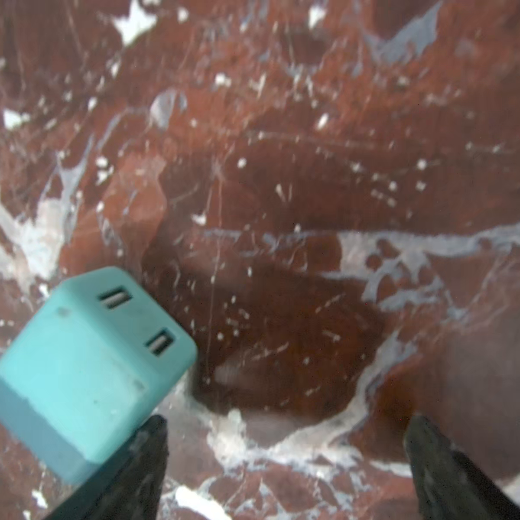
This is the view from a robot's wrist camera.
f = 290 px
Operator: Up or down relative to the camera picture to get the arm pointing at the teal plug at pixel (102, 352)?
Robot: Up.
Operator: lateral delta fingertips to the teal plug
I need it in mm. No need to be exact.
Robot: 46 millimeters to the left.
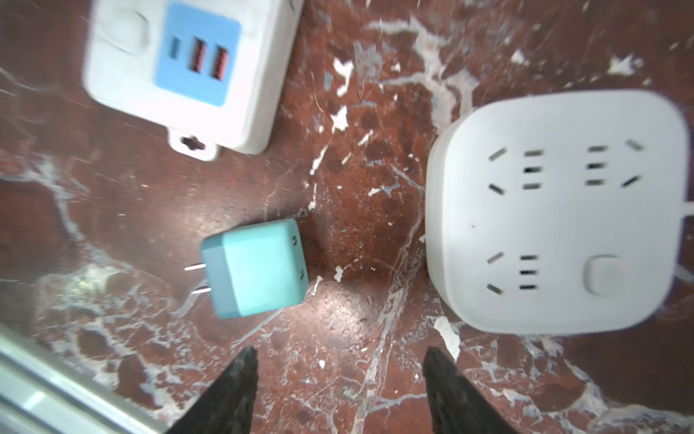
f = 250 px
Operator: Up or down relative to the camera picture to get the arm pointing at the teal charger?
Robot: Up.
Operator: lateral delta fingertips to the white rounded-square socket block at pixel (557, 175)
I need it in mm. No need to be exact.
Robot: 94 millimeters to the right.
